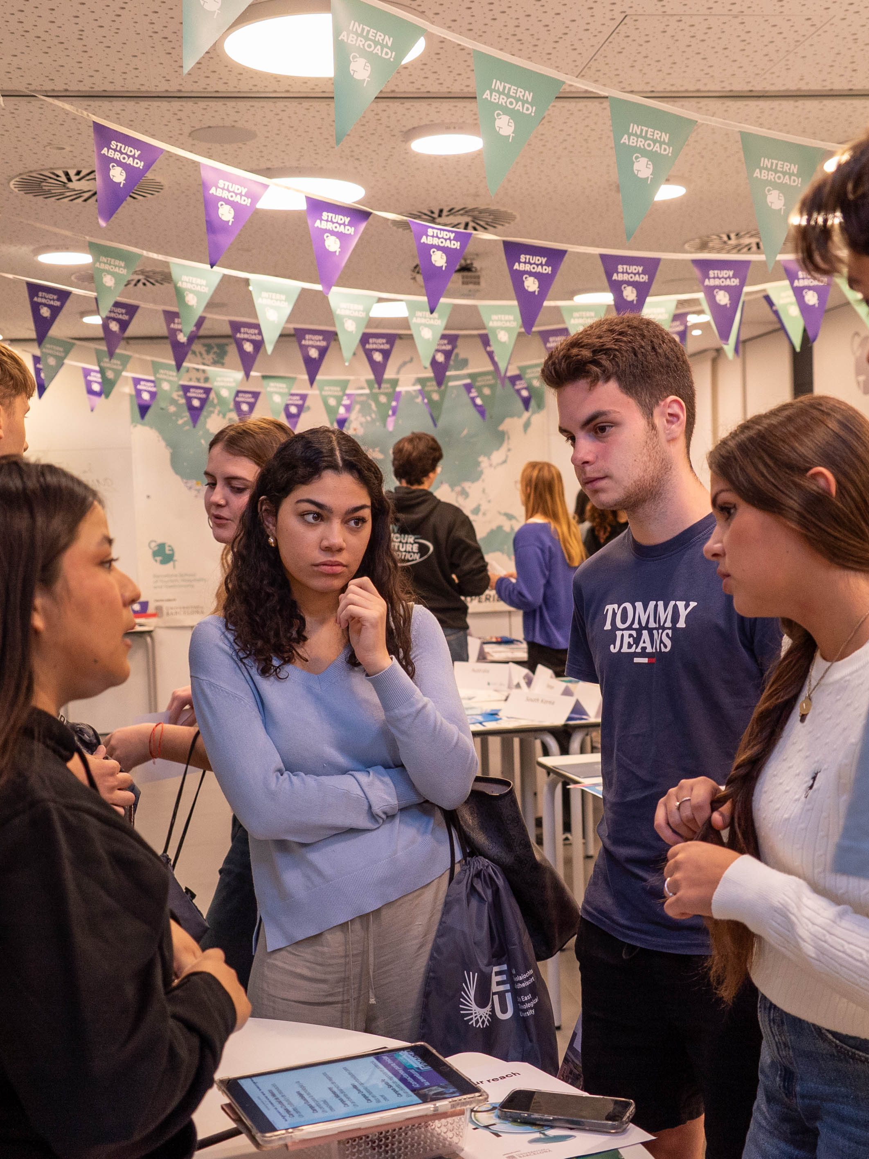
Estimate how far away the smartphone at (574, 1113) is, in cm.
140.4
